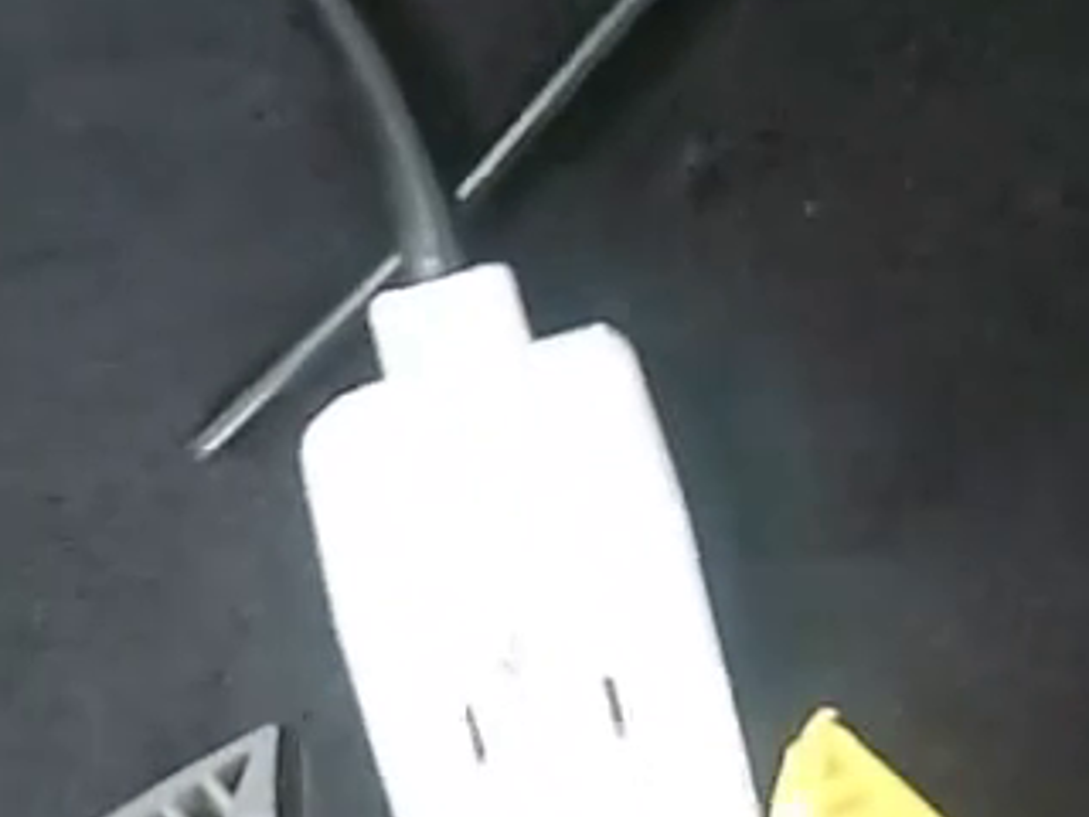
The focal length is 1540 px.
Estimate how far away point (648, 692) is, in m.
0.117
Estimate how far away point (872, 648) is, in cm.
15.0
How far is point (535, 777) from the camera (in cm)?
11.9
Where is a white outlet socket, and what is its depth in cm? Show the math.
Location: (529, 645)
Edges: (344, 653), (700, 563)
Apparent size = sqrt((700 - 344)**2 + (653 - 563)**2) = 367 px
True size ~ 2.8 cm
Depth = focal length * true size / apparent size = 1540 * 2.8 / 367 = 11.7 cm
